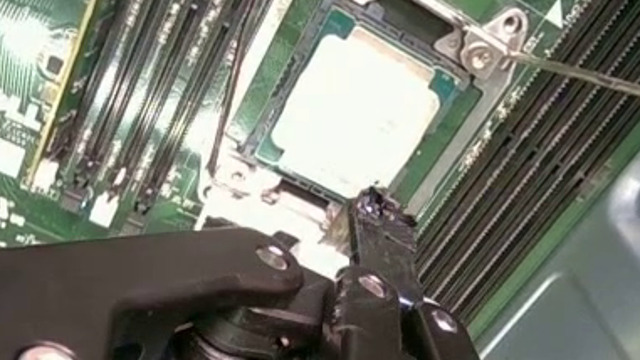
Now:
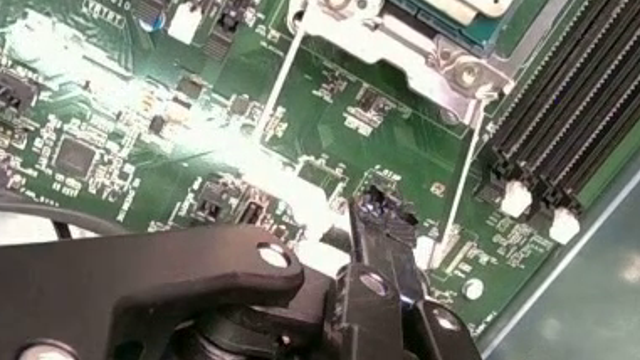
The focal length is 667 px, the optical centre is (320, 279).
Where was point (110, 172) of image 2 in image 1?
hidden
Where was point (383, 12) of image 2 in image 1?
[279, 189]
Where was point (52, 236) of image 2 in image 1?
hidden
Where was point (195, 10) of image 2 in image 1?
[113, 198]
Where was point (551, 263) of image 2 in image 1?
out of view
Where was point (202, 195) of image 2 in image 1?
hidden
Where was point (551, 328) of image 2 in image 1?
out of view
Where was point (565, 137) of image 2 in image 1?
[452, 280]
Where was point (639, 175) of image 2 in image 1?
[521, 311]
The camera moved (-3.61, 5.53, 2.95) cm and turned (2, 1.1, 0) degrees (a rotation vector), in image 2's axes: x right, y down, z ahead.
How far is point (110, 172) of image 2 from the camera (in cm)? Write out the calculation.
Match in image 1: hidden, so can't triangulate
Depth by eye: about 22.1 cm
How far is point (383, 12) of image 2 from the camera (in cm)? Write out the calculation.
Match in image 1: (279, 189)
Lens distortion: small
With the camera's turn undone = (279, 189) rotated by (-2, -1.1, 0) degrees = (266, 212)
Shift in y = 212 - 12 = 200 px
Pixels from centre = 212 - 279 = -67 px
Depth = (focal length * move down - pixels from centre * move ahead) / shift = (667 * 5.53 - (-67) * 2.95) / 200 = (3688.51 - (-197.65)) / 200 = 3886.16 / 200 = 19.4 cm
